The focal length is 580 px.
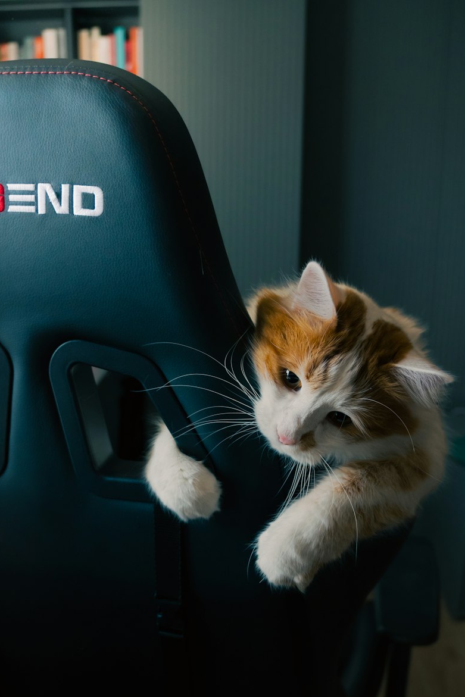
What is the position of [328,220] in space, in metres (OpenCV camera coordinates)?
(0.39, -0.52, 2.37)

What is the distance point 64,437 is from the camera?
60cm

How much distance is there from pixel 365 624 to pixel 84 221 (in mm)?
890

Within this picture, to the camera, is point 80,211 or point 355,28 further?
point 355,28

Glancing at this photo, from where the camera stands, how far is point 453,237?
91.1 inches

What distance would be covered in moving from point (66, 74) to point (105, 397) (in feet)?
4.20

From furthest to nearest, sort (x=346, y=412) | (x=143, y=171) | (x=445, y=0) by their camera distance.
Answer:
1. (x=445, y=0)
2. (x=346, y=412)
3. (x=143, y=171)

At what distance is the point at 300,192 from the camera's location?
2.16 meters

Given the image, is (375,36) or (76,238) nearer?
(76,238)

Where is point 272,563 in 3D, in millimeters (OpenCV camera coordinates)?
(44, 231, 618)

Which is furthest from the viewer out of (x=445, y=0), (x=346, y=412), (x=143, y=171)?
(x=445, y=0)

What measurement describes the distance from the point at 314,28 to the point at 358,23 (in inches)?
6.6

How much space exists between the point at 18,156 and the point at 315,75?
202 centimetres

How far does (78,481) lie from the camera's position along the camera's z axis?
608 mm

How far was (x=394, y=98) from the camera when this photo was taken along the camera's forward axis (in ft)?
7.32

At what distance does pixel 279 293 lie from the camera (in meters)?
0.95

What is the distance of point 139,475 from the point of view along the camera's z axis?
0.63m

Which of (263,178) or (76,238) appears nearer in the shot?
(76,238)

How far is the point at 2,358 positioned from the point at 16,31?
2379 millimetres

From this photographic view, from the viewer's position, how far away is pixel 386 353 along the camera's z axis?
0.79 meters

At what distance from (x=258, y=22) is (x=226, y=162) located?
472 mm

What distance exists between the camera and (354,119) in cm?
227

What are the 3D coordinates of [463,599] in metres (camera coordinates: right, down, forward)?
(0.80, 0.87, 1.97)
